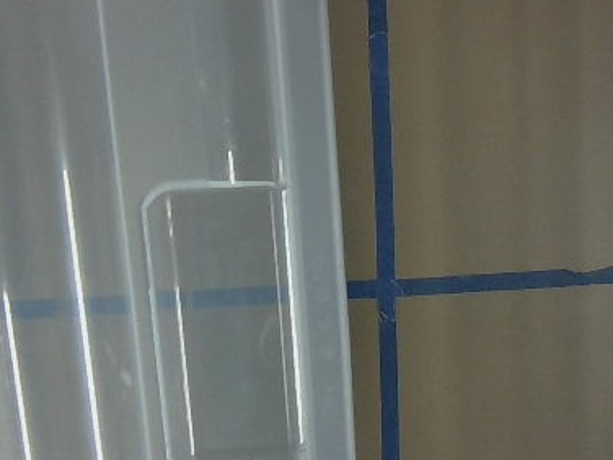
In this picture, how far from the camera is the surface at (98, 449)? Answer in cm. Reply in plain English.
The depth at the surface at (98, 449) is 42.9 cm.
How far into the scene is the surface at (574, 183), counting from the camera? Answer in cm. Reply in plain English.
The surface at (574, 183) sits 40.7 cm from the camera.
If you stretched a string from the surface at (574, 183) straight to the surface at (217, 454), how long would it be? Answer in cm. Reply in plain English.
The surface at (217, 454) lies at a distance from the surface at (574, 183) of about 24.9 cm.
Give me the depth of the surface at (82, 13). Answer in cm. Reply in plain English.
Measured from the camera, the surface at (82, 13) is 38.4 cm away.
Give me the range from the camera to the surface at (217, 454). Answer in cm. Reply in plain English.
Along the camera's viewing axis, the surface at (217, 454) is 43.2 cm out.
How much distance separates the camera from the surface at (401, 44)? Answer in cm. Reply in plain English.
The distance from the camera to the surface at (401, 44) comes out to 39.1 cm.
i need the depth for the surface at (465, 297)
Answer in cm. Reply in plain English.
From the viewpoint of this photo, the surface at (465, 297) is 41.8 cm away.
